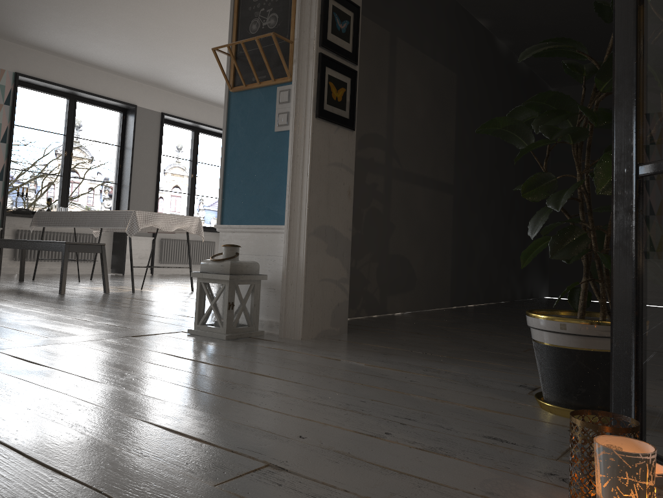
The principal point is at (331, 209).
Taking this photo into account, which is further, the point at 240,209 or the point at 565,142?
the point at 240,209

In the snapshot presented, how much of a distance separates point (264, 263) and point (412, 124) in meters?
2.24

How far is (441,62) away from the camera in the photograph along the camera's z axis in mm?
5349

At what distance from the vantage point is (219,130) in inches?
404

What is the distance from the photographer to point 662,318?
1.15 metres

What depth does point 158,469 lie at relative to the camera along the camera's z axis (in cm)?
115

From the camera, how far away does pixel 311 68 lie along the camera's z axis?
3.09m

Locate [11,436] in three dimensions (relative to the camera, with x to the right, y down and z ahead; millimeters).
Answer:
(-727, 513, 1301)

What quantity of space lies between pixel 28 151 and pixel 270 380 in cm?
4135

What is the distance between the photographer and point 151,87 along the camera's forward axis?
9.16 m

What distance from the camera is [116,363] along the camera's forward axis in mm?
2181

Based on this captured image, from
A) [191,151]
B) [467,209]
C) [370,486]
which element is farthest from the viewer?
[191,151]

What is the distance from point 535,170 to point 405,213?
3.58 metres

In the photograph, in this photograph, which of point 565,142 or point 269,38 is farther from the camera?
point 269,38

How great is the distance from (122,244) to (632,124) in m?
8.45

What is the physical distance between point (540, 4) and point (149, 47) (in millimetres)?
4713

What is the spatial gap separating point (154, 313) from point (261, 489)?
2971 millimetres

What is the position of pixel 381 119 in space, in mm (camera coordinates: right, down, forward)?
(392, -704, 4479)

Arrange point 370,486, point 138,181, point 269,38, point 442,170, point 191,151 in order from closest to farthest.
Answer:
point 370,486 < point 269,38 < point 442,170 < point 138,181 < point 191,151

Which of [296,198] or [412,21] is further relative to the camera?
[412,21]

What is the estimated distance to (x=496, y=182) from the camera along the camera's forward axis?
255 inches

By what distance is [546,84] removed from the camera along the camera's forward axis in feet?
26.6

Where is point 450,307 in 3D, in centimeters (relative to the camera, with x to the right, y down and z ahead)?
(113, 93, 546)
